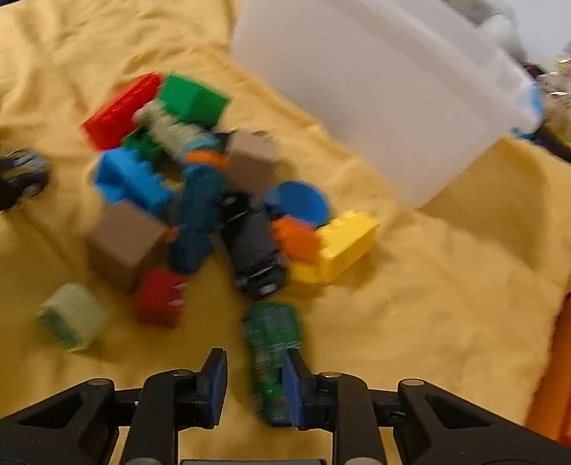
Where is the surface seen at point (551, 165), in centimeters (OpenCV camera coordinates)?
(34.1, -9.3, 38.6)

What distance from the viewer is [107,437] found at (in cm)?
6.8

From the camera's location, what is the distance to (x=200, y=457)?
0.135 metres

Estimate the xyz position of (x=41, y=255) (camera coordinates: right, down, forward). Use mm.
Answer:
(-119, 9, 156)

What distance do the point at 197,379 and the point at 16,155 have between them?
0.567 ft

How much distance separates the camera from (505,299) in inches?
11.15

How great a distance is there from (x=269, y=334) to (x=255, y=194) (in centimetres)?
7.9

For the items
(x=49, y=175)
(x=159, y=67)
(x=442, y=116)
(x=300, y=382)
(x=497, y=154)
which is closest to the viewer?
(x=300, y=382)

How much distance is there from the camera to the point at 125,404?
76 millimetres

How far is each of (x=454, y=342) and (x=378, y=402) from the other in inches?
6.96

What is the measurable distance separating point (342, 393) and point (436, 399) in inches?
0.91

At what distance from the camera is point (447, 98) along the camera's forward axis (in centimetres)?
22.9

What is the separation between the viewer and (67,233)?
0.169 meters

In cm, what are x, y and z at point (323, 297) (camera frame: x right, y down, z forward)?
(2.2, 3.6, 21.1)

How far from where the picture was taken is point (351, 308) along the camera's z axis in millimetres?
214

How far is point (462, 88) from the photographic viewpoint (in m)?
0.217

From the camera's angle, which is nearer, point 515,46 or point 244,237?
point 244,237

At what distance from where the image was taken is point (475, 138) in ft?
0.770

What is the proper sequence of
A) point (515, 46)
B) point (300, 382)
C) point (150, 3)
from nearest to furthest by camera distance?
point (300, 382)
point (150, 3)
point (515, 46)

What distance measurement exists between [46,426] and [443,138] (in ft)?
0.905

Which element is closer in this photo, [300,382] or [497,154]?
[300,382]

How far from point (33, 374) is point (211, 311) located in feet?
0.301

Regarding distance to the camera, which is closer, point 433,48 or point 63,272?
point 63,272
